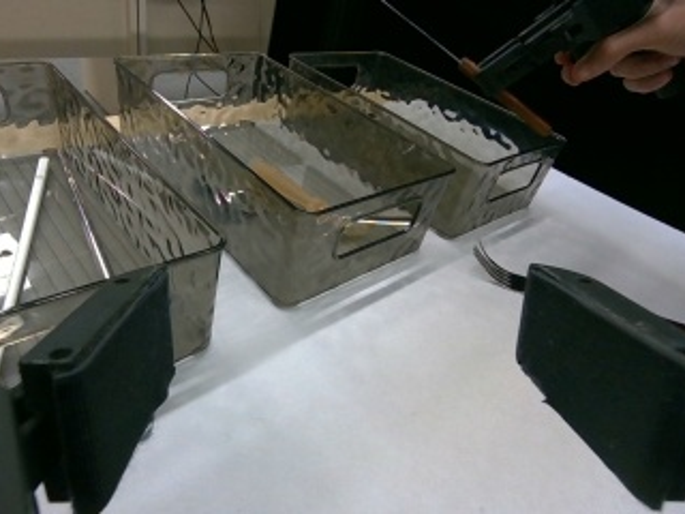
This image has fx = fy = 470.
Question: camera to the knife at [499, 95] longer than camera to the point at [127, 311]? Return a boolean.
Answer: True

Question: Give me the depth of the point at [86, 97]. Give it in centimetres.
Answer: Approximately 30.4cm

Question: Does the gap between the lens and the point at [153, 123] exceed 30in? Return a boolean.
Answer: False

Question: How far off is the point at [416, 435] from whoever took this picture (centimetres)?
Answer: Approximately 25.5cm

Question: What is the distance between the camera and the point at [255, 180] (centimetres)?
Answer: Approximately 27.7cm

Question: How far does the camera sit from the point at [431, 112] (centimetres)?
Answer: Approximately 56.6cm

